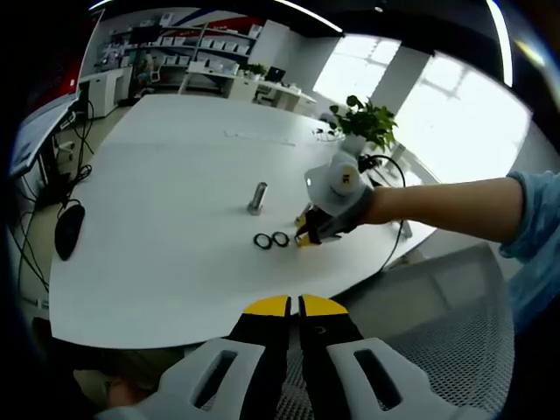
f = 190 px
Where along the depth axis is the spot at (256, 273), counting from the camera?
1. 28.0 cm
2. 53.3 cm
1

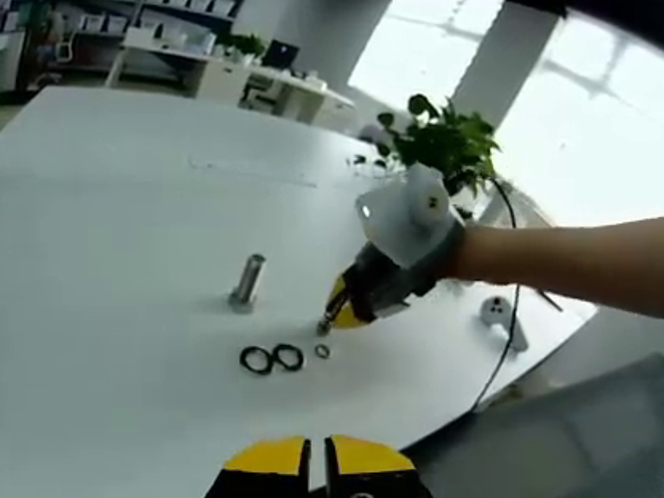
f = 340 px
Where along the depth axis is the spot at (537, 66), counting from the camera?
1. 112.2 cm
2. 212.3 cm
2

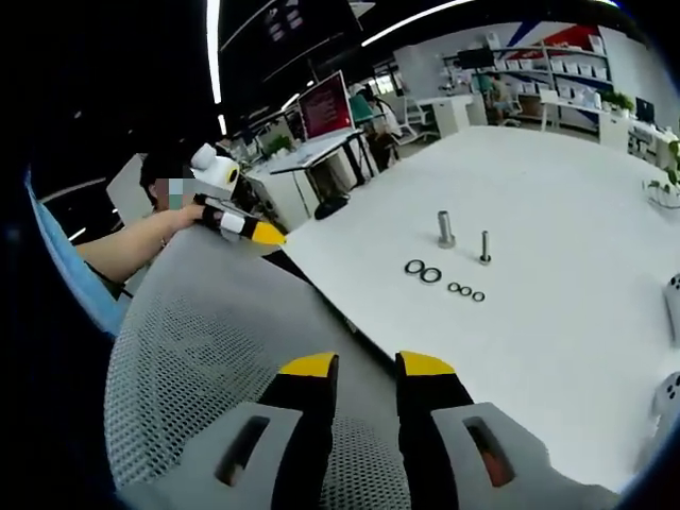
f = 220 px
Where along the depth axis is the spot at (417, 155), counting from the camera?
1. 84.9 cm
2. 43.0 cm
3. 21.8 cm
1

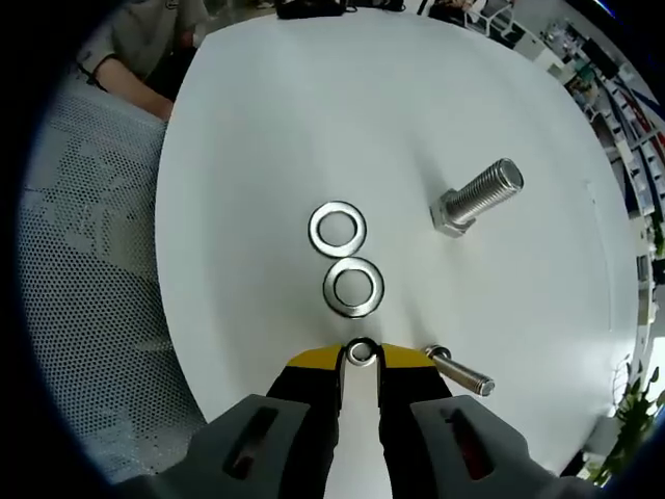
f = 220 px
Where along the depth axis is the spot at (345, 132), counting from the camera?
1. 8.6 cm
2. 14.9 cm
2

